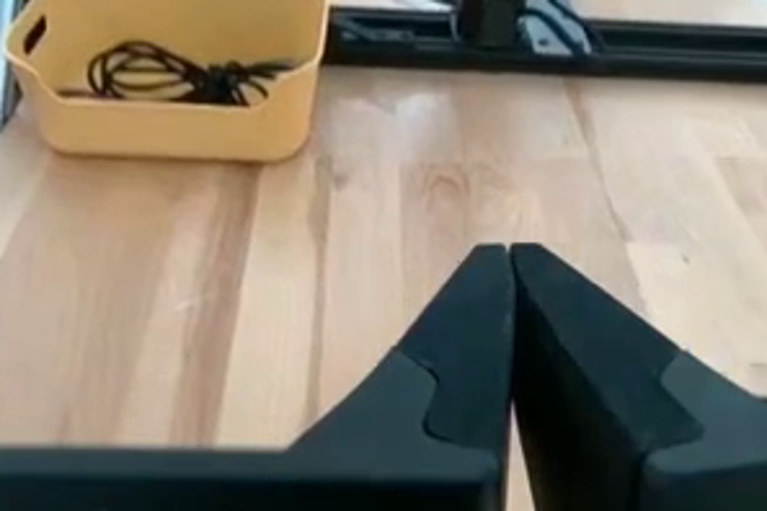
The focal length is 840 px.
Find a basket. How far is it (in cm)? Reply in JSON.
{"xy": [220, 16], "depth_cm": 60.5}
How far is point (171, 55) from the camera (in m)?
0.584
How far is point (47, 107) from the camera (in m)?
0.519
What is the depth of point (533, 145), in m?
0.598
